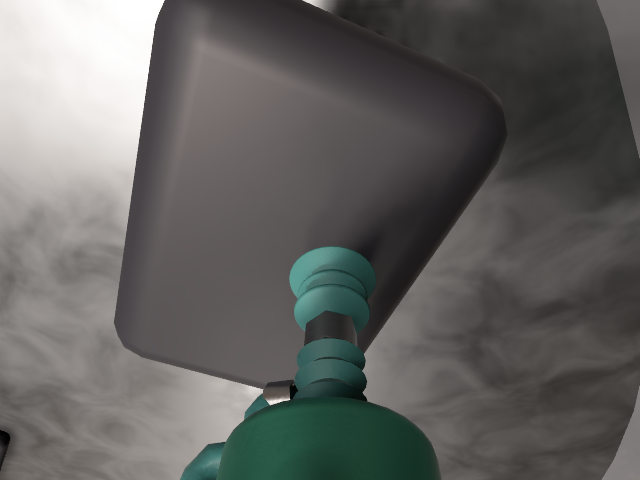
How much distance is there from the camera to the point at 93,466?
447mm

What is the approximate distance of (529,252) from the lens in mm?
263

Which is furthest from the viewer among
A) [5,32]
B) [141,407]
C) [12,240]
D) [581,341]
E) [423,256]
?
[141,407]

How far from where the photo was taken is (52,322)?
0.317 meters

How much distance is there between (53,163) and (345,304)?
21.5 centimetres

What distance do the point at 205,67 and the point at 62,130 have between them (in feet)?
0.595

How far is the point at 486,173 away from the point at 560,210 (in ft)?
0.556

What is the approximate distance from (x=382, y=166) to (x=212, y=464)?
7.3 centimetres

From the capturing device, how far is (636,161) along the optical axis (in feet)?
0.739

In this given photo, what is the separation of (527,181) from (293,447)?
219 millimetres

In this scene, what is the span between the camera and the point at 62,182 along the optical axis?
0.246 meters

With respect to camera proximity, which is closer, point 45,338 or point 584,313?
point 584,313

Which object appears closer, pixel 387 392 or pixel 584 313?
pixel 584 313

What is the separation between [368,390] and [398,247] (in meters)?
0.269

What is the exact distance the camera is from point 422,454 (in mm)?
68

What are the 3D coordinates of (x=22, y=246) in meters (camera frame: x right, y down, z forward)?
(-0.194, 0.004, 0.275)

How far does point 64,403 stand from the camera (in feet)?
1.246

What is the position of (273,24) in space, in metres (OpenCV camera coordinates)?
(-0.010, -0.045, 0.087)

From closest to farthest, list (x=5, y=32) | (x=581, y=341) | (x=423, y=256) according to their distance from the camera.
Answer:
(x=423, y=256)
(x=5, y=32)
(x=581, y=341)

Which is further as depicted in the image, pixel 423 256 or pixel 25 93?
pixel 25 93

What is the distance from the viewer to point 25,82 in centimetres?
21.3

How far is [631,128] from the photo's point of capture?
215mm

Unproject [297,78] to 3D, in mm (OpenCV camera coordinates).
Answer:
(-5, -34, 90)
